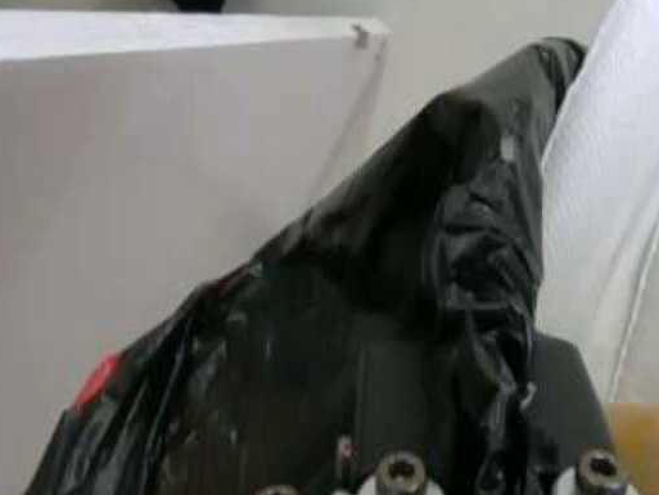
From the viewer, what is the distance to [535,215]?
4.30 inches

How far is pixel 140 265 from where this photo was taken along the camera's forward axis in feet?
1.926

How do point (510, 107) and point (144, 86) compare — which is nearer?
point (510, 107)

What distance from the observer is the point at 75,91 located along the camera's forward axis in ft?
1.196

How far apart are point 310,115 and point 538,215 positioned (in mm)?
717

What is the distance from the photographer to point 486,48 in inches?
38.28

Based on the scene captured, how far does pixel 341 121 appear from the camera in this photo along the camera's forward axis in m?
1.011

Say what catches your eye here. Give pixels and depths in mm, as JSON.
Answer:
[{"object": "black bag", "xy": [326, 306], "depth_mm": 118}]

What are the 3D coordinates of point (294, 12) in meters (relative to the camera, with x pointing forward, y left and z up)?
(1.065, 0.055, 0.288)

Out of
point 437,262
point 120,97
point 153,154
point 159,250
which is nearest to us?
point 437,262

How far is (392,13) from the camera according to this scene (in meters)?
1.015

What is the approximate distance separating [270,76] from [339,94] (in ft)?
0.957

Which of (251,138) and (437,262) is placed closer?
(437,262)

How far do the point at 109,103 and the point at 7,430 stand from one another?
25.3 cm

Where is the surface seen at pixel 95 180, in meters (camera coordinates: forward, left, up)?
(0.436, 0.154, 0.032)

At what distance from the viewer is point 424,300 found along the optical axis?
0.106 meters

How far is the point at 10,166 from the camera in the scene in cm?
35.3

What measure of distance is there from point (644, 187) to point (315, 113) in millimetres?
706
